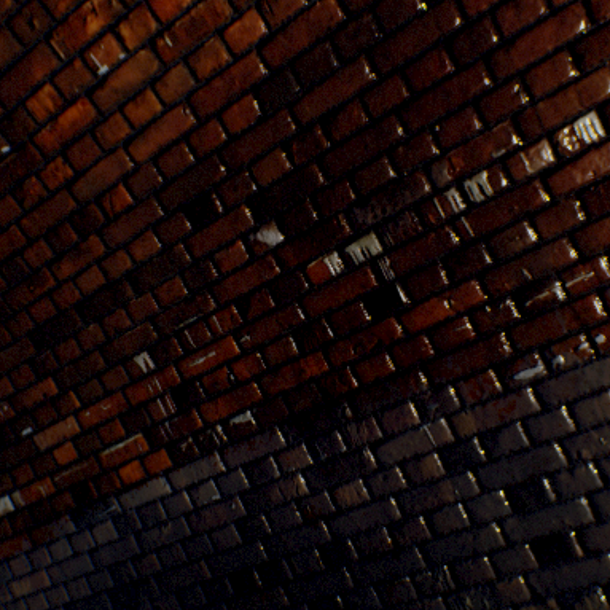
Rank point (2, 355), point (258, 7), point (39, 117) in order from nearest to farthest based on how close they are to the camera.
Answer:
point (258, 7)
point (39, 117)
point (2, 355)

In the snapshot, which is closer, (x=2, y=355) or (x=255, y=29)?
(x=255, y=29)

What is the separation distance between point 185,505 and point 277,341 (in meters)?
0.79

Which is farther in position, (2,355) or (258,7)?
(2,355)

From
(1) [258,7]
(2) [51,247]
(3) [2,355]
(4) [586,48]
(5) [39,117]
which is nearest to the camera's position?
(4) [586,48]

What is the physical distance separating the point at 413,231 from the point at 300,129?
48 centimetres

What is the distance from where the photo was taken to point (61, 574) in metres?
2.29

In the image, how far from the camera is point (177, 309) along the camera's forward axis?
6.19 feet

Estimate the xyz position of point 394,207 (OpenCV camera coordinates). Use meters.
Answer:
(0.28, -0.30, 1.59)

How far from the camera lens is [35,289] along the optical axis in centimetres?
203

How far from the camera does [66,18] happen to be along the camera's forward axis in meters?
1.58

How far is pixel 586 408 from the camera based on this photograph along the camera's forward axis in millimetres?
1490

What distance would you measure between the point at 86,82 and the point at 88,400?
47.2 inches

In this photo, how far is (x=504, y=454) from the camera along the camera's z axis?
5.20 ft

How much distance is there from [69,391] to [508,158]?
1855 millimetres

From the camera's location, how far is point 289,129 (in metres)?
1.62

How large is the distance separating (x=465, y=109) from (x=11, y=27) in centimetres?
141

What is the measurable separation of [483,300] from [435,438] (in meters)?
0.48

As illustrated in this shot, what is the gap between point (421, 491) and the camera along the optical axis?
1.69 m

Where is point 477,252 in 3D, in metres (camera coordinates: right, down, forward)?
(0.52, -0.16, 1.53)

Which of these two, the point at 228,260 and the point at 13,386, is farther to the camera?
the point at 13,386

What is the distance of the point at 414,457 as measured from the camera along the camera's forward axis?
1.68 meters

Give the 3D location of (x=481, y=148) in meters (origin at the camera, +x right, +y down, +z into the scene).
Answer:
(0.52, -0.46, 1.48)
